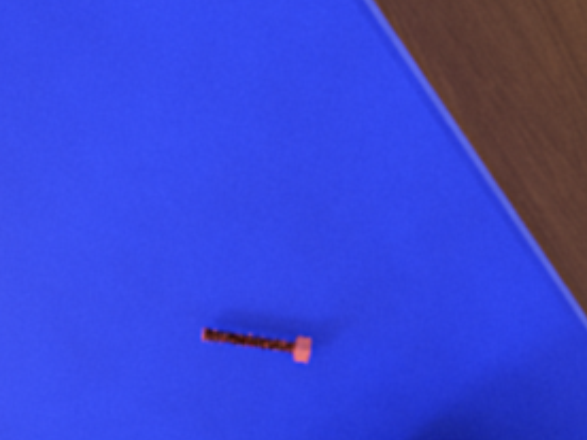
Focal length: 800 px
Query: Depth reading at the bolt seen at column 266, row 343?
(A) 43.0 centimetres (B) 21.1 centimetres
Result: (B) 21.1 centimetres
Query: What depth does the camera see the surface at column 171, row 28 at?
(A) 18.3 centimetres (B) 9.9 centimetres
Result: (A) 18.3 centimetres
Query: So how far is the surface at column 481, row 266 from the surface at column 1, row 183?
(A) 8.5 centimetres (B) 12.3 centimetres
Result: (B) 12.3 centimetres
Query: Estimate the camera's range to the surface at column 456, row 228.
(A) 207.5 centimetres (B) 43.5 centimetres (C) 95.0 centimetres (D) 19.9 centimetres
Result: (D) 19.9 centimetres
Query: How far is the bolt seen at column 266, row 343 away from the surface at column 483, row 394?
(A) 6.1 centimetres (B) 3.2 centimetres (C) 11.8 centimetres
Result: (A) 6.1 centimetres
Query: What's the distance from my viewpoint to the surface at column 64, row 90?
(A) 19.0 centimetres (B) 30.0 centimetres
Result: (A) 19.0 centimetres
Query: Depth of the surface at column 1, row 183 from the viewer?
(A) 20.1 centimetres (B) 10.5 centimetres
Result: (A) 20.1 centimetres
